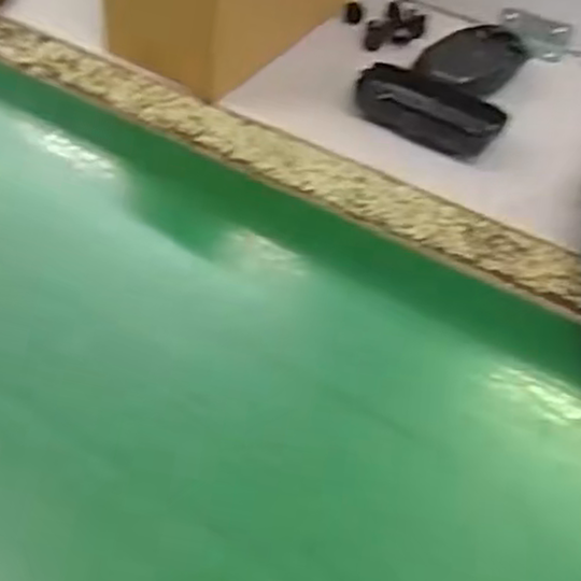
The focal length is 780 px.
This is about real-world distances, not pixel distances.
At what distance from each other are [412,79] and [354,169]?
105 millimetres

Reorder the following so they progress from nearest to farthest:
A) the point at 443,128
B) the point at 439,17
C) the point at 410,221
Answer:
the point at 410,221
the point at 443,128
the point at 439,17

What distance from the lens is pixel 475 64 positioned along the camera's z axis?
0.617m

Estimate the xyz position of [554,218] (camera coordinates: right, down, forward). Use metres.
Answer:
(0.176, -0.049, 0.542)

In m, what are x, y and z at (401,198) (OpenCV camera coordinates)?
(0.074, -0.062, 0.533)

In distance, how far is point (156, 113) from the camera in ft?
1.877

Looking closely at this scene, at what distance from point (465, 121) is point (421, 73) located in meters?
0.063

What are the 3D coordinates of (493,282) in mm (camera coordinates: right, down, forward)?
(122, -6, 491)

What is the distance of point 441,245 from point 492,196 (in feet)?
0.224

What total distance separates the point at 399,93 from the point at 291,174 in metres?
0.116

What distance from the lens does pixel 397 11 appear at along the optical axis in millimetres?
689

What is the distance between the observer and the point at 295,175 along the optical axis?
21.30 inches

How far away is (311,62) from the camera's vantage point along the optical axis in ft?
2.033

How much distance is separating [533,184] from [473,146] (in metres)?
0.049

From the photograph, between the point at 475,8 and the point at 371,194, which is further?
the point at 475,8

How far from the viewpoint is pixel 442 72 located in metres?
0.614

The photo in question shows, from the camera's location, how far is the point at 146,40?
0.586 m

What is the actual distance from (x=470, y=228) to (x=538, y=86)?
155 mm

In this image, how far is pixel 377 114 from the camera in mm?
585

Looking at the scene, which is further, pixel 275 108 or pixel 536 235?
pixel 275 108

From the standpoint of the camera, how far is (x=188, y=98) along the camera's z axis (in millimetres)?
592

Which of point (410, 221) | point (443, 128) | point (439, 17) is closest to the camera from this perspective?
point (410, 221)

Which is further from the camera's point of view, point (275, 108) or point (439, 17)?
point (439, 17)
